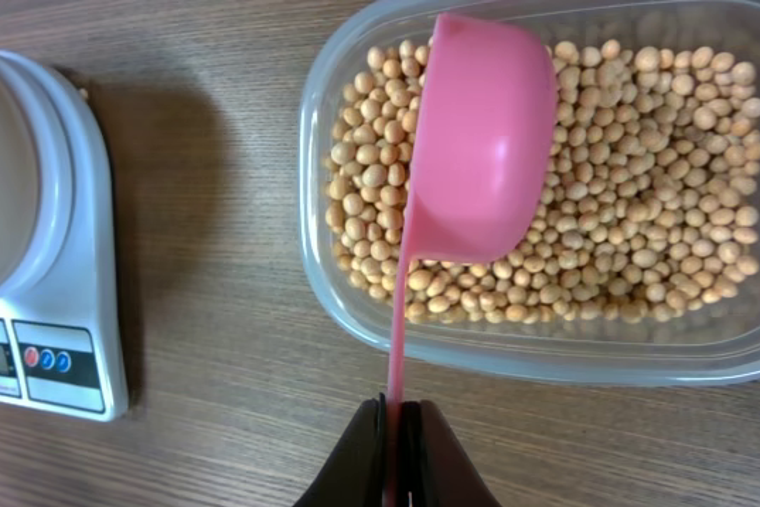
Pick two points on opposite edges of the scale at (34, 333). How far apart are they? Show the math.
True size ≈ 21.1 cm
Edges: (40, 65), (40, 408)
Apparent size = 408 − 65 = 343 px
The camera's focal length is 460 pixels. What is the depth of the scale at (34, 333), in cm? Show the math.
Distance = focal length × true size / apparent size = 460 × 21.1 / 343 = 28.3 cm
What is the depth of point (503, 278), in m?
0.16
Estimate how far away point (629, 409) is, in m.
0.20
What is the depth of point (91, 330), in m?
0.26
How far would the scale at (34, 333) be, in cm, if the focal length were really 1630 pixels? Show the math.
Distance = focal length × true size / apparent size = 1630 × 21.1 / 343 = 100.3 cm
